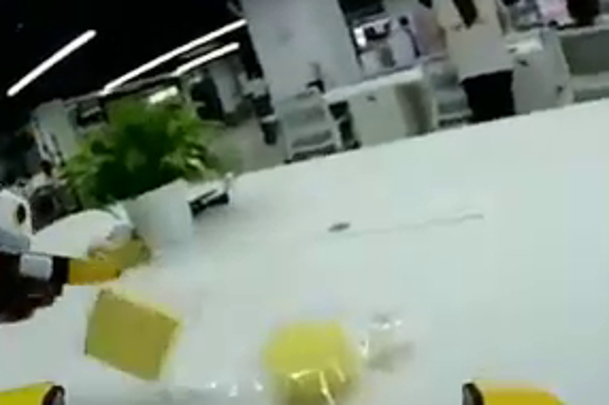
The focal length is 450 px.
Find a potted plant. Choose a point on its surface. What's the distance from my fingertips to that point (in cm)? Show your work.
Where the fingertips would meet: at (298, 376), depth ≈ 12.8 cm
Potted plant: at (137, 163), depth ≈ 90.5 cm
Forward = object depth − fingertip depth = 90.5 − 12.8 = 77.7 cm
Right of the fingertips ≈ -26.7 cm
Down from the fingertips ≈ -11.7 cm
Distance = √(forward² + right² + down²) = √(77.7² + (-26.7)² + (-11.7)²) = 83.0 cm
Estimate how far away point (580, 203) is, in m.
0.486
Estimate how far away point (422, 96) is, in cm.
322.3
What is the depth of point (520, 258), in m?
0.435
